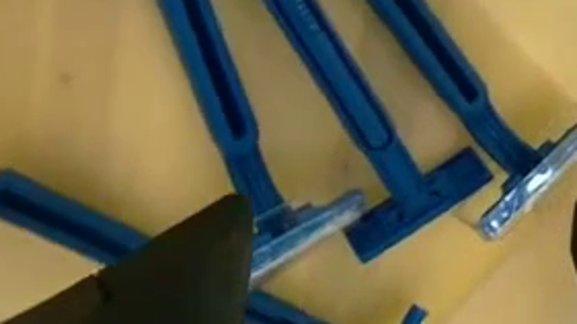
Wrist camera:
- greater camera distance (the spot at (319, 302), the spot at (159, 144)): The spot at (319, 302)
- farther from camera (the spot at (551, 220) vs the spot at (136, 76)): The spot at (551, 220)
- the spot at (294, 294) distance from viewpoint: 18 cm
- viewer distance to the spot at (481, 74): 17 cm
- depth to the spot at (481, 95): 16 cm
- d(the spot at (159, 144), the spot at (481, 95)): 8 cm
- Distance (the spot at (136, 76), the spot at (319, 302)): 8 cm
